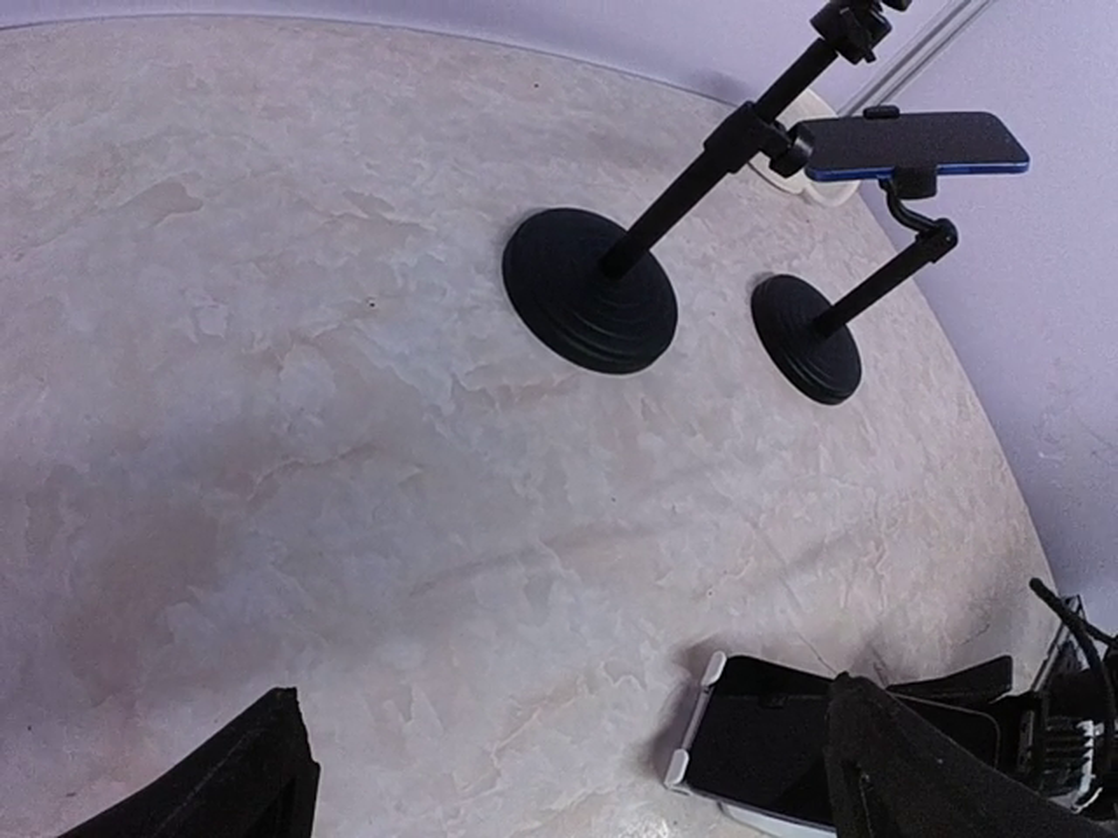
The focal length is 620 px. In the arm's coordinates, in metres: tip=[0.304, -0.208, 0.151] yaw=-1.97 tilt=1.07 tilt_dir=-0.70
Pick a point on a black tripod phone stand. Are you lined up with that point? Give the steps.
Black tripod phone stand: at (587, 287)
Spot straight below the gripper: (385, 733)
Offset right in the picture ≈ 0.082 m
Offset up in the picture ≈ 0.229 m
Picture right, in the arm's axes = (cos(yaw), sin(yaw)) = (cos(-1.97), sin(-1.97)) = (-0.389, -0.921)
Picture up, in the arm's axes = (-sin(yaw), cos(yaw)) = (0.921, -0.389)
Move = offset right · picture right + offset up · picture up = 0.082 · (-0.389, -0.921) + 0.229 · (0.921, -0.389) = (0.179, -0.165) m
Goal = tip + move = (0.304, -0.208) + (0.179, -0.165) = (0.483, -0.373) m
Length of the move = √(0.179² + (-0.165)²) = 0.243 m
Lined up (within 0.02 m)? 0.243 ≥ 0.02, so no
